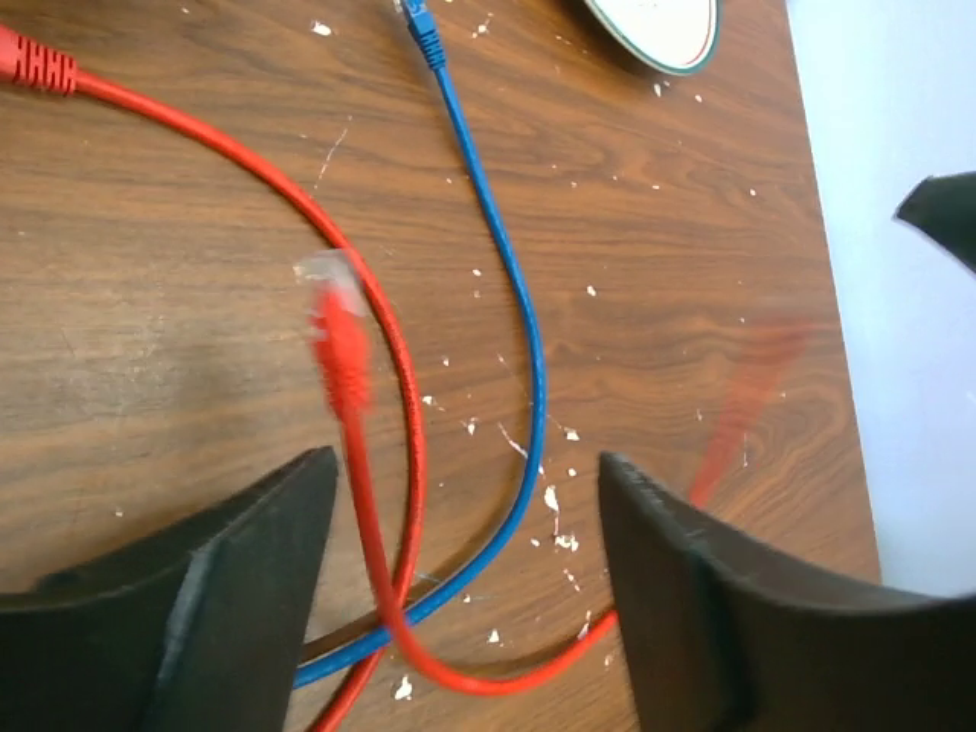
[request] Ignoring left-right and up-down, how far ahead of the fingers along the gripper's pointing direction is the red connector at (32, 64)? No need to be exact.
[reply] 100 millimetres
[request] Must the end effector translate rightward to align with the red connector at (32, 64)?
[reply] no
